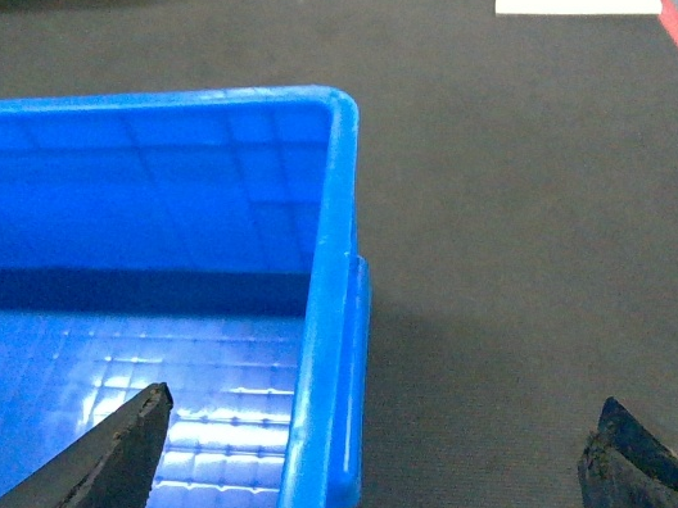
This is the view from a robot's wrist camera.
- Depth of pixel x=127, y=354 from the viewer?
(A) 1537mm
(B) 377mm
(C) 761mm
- (B) 377mm
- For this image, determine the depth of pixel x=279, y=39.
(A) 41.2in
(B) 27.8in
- (B) 27.8in
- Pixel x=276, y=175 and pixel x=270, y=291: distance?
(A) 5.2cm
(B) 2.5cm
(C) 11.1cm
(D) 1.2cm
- (C) 11.1cm
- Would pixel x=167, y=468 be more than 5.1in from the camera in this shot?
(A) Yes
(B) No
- (A) Yes
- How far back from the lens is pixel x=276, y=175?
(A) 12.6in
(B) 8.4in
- (A) 12.6in
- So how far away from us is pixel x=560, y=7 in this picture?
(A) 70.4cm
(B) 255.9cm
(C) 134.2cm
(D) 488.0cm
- (A) 70.4cm
